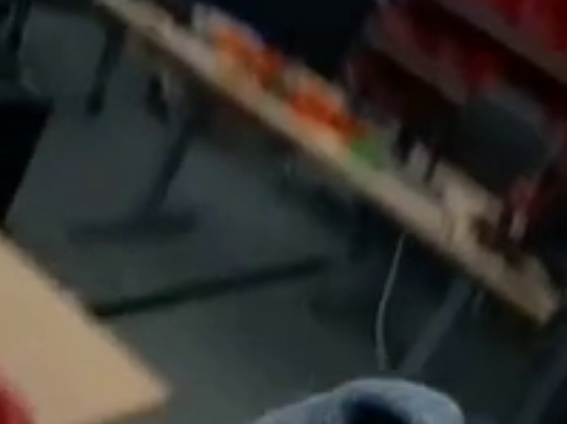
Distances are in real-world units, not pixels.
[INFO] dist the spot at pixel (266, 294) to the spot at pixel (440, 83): 4.1 ft
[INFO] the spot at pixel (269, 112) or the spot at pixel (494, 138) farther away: the spot at pixel (494, 138)
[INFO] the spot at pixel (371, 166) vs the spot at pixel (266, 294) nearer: the spot at pixel (371, 166)
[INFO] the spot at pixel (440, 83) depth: 13.1 ft
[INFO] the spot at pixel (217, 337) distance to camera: 10.0 ft
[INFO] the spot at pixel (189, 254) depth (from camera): 11.4 ft
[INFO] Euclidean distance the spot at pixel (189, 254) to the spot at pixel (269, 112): 3.0 ft
